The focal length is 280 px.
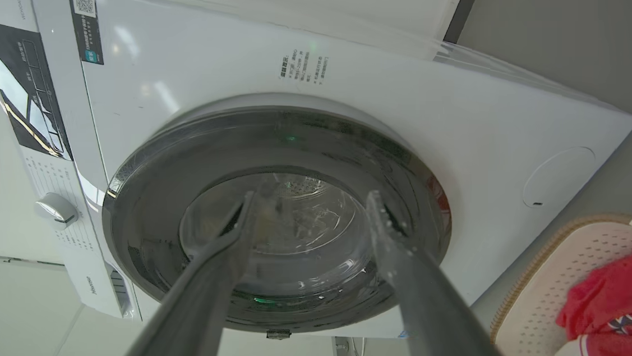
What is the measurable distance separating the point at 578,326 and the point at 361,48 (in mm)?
488

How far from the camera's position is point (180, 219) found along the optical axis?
38.0 centimetres

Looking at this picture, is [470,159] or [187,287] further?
[470,159]

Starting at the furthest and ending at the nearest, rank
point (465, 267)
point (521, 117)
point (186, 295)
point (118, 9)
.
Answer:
point (465, 267)
point (521, 117)
point (118, 9)
point (186, 295)

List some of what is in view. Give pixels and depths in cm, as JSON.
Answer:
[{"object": "basket", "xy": [568, 254], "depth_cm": 36.3}]

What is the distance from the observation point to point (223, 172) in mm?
331

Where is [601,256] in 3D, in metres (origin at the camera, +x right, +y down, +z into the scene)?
(0.390, 0.107, 0.365)

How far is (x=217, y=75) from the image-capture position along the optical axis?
29.3 centimetres

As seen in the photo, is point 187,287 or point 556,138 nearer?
point 187,287

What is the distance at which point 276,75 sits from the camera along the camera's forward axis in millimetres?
297

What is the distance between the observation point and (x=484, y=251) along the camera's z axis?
1.686 feet

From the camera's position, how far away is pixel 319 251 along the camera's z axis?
545 mm

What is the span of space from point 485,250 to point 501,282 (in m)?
0.140

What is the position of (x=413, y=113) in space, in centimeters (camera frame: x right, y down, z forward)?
(11.6, -7.8, 33.5)

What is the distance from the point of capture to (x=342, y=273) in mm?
512

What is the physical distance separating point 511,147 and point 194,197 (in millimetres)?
433

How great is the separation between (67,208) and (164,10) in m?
0.340

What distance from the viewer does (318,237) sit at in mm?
531
